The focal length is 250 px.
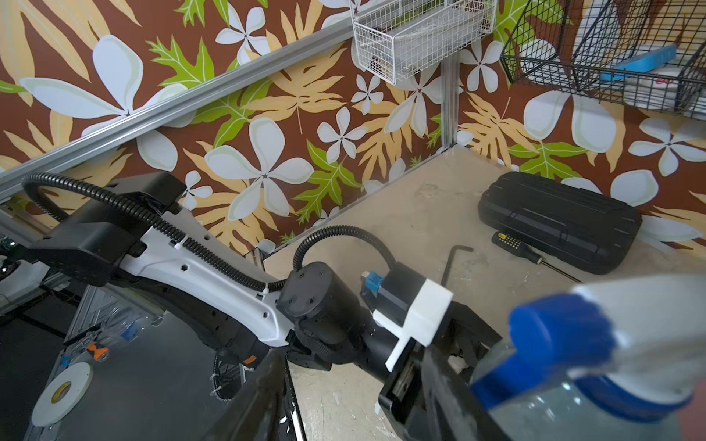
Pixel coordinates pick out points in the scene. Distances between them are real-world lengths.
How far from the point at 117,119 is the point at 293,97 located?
0.336 metres

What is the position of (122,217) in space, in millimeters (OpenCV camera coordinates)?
(-208, -2, 224)

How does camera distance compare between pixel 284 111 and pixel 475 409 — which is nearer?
pixel 475 409

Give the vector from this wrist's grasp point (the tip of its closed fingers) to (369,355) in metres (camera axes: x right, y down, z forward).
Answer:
(0.017, 0.073, 0.146)

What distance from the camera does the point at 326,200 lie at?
78.1 cm

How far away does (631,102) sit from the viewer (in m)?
0.324

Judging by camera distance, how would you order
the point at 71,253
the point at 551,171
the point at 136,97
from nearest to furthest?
the point at 71,253 → the point at 136,97 → the point at 551,171

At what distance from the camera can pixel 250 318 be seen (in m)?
0.269

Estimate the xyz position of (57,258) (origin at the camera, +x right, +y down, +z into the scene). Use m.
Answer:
(-0.256, 0.031, 0.215)

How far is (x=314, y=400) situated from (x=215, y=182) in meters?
0.493

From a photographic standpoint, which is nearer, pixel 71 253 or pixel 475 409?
pixel 475 409

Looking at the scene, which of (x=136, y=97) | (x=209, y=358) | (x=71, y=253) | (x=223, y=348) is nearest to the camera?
(x=71, y=253)

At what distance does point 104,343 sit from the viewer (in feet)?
2.140

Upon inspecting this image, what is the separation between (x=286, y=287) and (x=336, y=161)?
527 mm

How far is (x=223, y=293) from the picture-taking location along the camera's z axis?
25.6 centimetres

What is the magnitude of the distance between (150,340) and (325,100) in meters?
0.720

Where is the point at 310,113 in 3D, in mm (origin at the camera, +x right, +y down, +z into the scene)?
(-102, -249, 618)

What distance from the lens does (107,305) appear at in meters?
0.750

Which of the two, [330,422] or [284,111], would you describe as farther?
[284,111]

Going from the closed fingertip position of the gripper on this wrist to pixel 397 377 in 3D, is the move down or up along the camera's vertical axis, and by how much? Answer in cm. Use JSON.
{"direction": "down", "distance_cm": 7.0}

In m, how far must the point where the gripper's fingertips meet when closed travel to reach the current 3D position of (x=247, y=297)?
0.205

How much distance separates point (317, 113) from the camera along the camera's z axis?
625 mm

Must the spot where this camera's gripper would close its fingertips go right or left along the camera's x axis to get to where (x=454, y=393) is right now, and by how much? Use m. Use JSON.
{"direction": "right", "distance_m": 0.029}

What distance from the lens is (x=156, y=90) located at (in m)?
0.462

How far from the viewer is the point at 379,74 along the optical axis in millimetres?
544

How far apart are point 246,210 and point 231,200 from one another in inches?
1.88
